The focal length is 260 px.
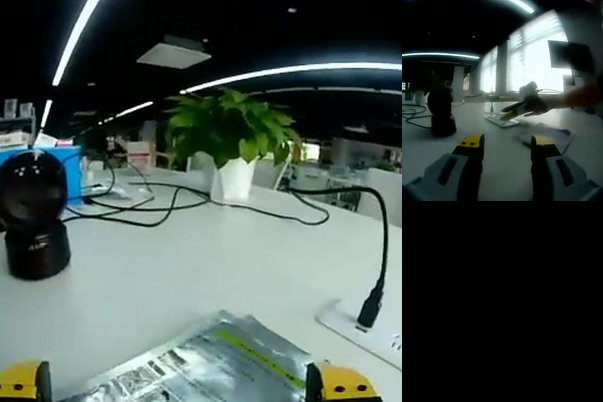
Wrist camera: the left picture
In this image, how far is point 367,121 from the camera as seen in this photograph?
167.67 inches

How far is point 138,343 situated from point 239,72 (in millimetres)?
4805

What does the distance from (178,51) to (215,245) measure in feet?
12.880

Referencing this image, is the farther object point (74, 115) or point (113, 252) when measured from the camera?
point (74, 115)

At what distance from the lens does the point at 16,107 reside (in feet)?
13.755

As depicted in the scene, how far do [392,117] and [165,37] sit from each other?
174.44 inches

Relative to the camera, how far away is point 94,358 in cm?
13.7

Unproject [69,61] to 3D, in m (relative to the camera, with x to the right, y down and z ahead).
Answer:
(-2.232, -2.600, 3.641)

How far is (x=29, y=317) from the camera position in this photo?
165 millimetres

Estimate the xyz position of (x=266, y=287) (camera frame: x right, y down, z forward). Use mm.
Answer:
(67, 87, 246)

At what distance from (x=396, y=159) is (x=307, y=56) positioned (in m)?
2.862

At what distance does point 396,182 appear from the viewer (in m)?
0.672

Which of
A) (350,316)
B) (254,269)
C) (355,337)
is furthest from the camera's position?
(254,269)

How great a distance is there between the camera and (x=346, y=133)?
15.733ft

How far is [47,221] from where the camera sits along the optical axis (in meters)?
0.240

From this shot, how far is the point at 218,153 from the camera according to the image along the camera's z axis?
641 millimetres

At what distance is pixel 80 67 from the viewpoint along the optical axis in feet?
13.388

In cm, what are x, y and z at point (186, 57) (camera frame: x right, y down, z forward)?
(-19.2, -234.1, 368.7)

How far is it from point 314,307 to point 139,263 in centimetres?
19.8

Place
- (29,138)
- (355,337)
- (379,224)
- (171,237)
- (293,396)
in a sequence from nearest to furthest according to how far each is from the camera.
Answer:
(293,396) < (355,337) < (171,237) < (29,138) < (379,224)

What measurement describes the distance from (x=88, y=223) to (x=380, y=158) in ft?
18.718

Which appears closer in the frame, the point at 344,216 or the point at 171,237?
the point at 171,237

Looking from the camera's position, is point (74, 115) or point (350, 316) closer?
point (350, 316)
